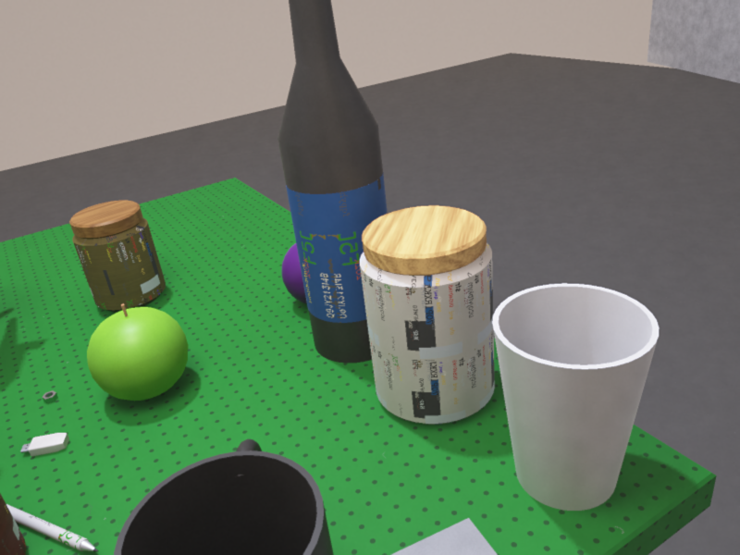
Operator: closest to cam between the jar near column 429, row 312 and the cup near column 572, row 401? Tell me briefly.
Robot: Should be the cup.
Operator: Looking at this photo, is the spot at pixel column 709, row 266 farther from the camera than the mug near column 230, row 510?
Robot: Yes.
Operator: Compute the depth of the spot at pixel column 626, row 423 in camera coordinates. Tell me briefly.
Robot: Maybe 13.2 inches.
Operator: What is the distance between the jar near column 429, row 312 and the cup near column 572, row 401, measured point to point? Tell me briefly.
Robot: About 4.3 inches, straight-line.
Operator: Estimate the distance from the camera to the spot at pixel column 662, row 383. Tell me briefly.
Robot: 62.2 inches, roughly.
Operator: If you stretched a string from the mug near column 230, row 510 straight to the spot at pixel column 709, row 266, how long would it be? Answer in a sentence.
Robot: That's roughly 83.4 inches.
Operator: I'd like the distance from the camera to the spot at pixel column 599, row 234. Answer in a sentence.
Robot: The camera is 93.2 inches from the spot at pixel column 599, row 234.
